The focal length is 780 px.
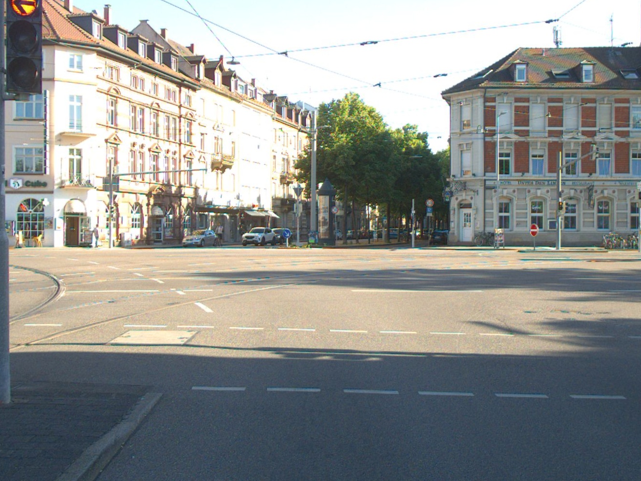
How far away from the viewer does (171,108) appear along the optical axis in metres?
71.5

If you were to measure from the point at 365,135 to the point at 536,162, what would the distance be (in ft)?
53.4

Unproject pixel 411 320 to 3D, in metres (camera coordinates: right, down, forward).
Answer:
(1.38, 1.17, 11.91)

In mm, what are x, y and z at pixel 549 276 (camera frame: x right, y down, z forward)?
(6216, 946, 21215)

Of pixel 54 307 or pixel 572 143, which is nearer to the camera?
pixel 54 307

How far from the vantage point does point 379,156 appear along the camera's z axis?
230ft

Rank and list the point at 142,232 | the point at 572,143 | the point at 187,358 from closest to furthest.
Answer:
1. the point at 187,358
2. the point at 572,143
3. the point at 142,232

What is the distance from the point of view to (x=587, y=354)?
9328 mm

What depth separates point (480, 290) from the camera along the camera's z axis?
17.3 meters

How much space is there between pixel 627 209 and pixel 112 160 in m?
38.5

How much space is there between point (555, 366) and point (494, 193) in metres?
50.6

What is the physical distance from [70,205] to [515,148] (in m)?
33.1

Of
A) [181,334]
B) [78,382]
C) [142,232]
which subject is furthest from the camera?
[142,232]

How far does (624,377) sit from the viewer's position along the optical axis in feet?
25.8

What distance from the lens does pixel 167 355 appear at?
8.46 metres

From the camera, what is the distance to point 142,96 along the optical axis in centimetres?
6617

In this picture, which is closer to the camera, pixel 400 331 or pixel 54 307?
pixel 400 331

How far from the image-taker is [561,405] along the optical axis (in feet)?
22.0

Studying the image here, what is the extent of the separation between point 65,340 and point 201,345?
169 centimetres

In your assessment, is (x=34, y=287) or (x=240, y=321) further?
(x=34, y=287)

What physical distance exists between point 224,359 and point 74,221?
5942 centimetres

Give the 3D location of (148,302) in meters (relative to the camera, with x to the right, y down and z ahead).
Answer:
(-3.03, 1.04, 13.81)

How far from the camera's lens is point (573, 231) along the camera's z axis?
5784 centimetres
